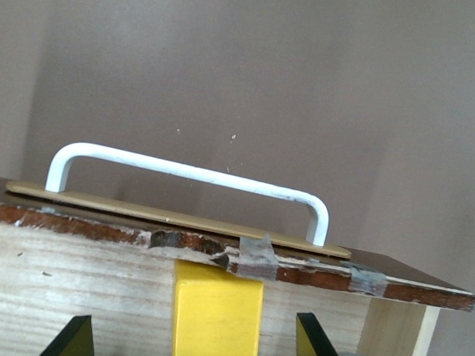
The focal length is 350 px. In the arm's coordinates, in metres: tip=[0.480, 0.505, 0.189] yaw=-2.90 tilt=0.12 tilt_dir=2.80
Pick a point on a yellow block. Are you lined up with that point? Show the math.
Yellow block: at (218, 304)
Spot straight below the gripper: (192, 297)
Error right in the picture ≈ 0.013 m
Error up in the picture ≈ -0.004 m
Picture right, in the arm's axes = (cos(yaw), sin(yaw)) = (cos(-2.90), sin(-2.90)) = (-0.971, -0.239)
Picture up, in the arm's axes = (-sin(yaw), cos(yaw)) = (0.239, -0.971)
Move = error right × picture right + error up × picture up = 0.013 × (-0.971, -0.239) + (-0.004) × (0.239, -0.971) = (-0.014, 0.001) m
Goal = tip + move = (0.480, 0.505) + (-0.014, 0.001) = (0.466, 0.506) m
Length of the move = √((-0.014)² + 0.001²) = 0.014 m
Lined up (within 0.02 m)? 0.014 < 0.02, so yes
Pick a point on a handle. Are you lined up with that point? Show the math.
Handle: at (57, 177)
Spot straight below the gripper: (192, 297)
Error right in the picture ≈ -0.072 m
Error up in the picture ≈ 0.065 m
Picture right, in the arm's axes = (cos(yaw), sin(yaw)) = (cos(-2.90), sin(-2.90)) = (-0.971, -0.239)
Picture up, in the arm's axes = (-sin(yaw), cos(yaw)) = (0.239, -0.971)
Move = error right × picture right + error up × picture up = -0.072 × (-0.971, -0.239) + 0.065 × (0.239, -0.971) = (0.085, -0.046) m
Goal = tip + move = (0.480, 0.505) + (0.085, -0.046) = (0.565, 0.459) m
Length of the move = √(0.085² + (-0.046)²) = 0.097 m
Lined up (within 0.02 m)? 0.097 ≥ 0.02, so no
